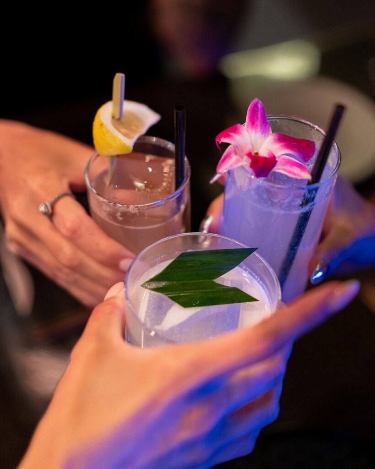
Prompt: how far between the diamond ring near (x=51, y=203) and the lemon wedge near (x=122, y=128)
Round it. Write numbers in words.
Response: Three inches.

Prompt: How far back from the lens is the white cloudy drink near (x=194, y=320)? Round it. Write numbers in words.
Response: Fourteen inches.

Prompt: How far off is the black drinking straw near (x=311, y=195) from whoever took this picture? Round it. Write numbers in words.
Response: Fifteen inches.

Prompt: What's the real length of the diamond ring near (x=51, y=203), longest dimension? Round it. Write numbers in words.
Response: One inch.

Prompt: How wide is the cocktail glass near (x=280, y=208), for grasping purposes? Round it. Write numbers in words.
Response: Two inches.

